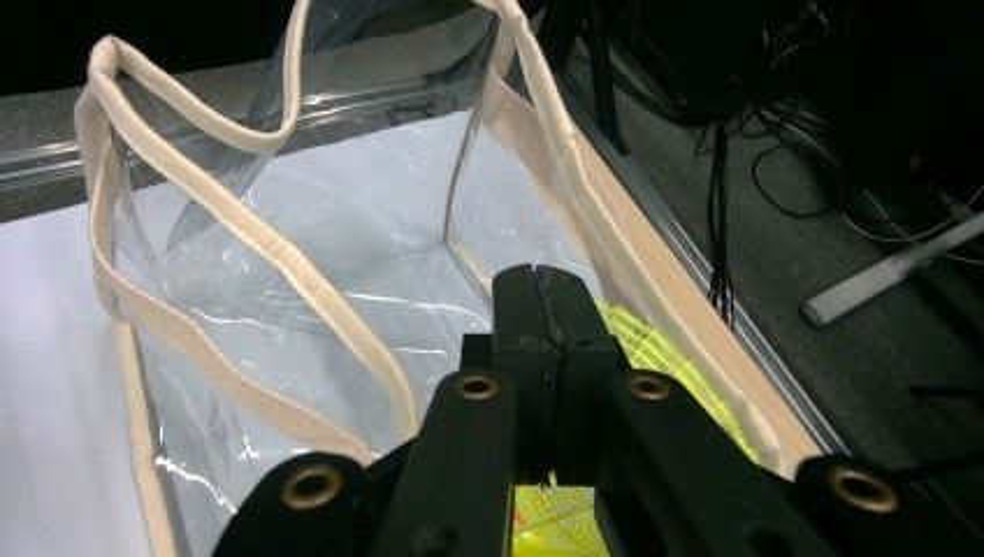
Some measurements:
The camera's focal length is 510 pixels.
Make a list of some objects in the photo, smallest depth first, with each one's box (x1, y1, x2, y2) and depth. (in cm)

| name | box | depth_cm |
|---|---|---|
| black cable | [708, 123, 736, 327] | 122.7 |
| white metal pole | [801, 214, 984, 327] | 123.1 |
| black cable | [613, 65, 703, 125] | 151.5 |

